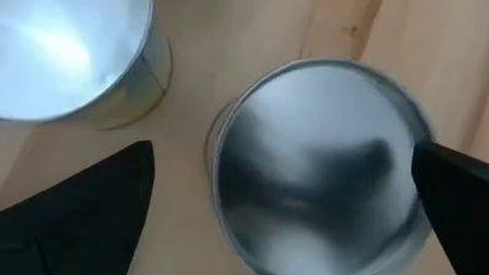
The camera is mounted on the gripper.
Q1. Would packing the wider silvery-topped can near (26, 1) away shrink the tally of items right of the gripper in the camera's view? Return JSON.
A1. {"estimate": "no"}

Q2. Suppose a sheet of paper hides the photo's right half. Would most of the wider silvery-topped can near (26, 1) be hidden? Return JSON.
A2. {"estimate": "no"}

